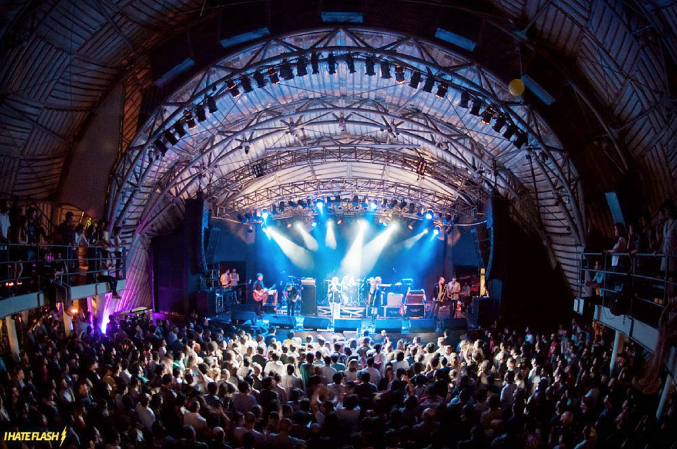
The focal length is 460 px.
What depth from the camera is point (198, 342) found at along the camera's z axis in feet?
35.0

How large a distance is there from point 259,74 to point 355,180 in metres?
11.3

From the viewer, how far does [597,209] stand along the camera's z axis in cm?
1163

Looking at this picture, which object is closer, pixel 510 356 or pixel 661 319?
pixel 661 319

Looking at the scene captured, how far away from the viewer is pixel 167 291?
18.9 metres

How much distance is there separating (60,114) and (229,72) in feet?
14.1

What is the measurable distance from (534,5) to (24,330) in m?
15.0

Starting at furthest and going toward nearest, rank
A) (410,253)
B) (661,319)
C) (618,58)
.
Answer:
1. (410,253)
2. (618,58)
3. (661,319)

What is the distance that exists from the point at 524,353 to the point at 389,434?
6.41 metres

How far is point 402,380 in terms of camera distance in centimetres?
678

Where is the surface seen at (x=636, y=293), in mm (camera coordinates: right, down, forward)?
(4582, 1067, 7012)

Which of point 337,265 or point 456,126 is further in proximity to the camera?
point 337,265

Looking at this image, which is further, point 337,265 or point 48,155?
point 337,265

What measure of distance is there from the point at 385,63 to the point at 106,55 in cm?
659

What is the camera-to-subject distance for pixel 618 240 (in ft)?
26.9

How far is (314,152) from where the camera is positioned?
1828 centimetres

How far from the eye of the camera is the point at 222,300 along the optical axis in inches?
752

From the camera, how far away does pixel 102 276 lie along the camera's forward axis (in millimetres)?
11688

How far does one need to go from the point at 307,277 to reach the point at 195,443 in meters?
22.0

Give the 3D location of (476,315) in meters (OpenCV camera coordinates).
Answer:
(4.66, 3.08, 15.39)

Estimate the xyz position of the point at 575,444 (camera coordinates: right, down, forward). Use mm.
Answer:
(2665, 2473, 5117)

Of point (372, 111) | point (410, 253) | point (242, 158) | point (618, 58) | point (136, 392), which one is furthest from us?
point (410, 253)

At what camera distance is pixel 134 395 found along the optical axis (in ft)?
21.0
